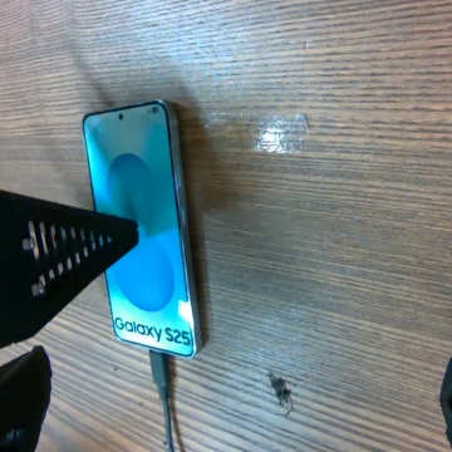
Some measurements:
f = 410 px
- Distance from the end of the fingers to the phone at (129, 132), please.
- approx. 16.5 cm
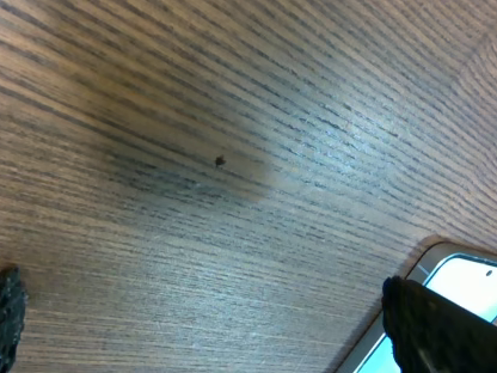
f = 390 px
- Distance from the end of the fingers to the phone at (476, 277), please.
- approx. 13.1 cm
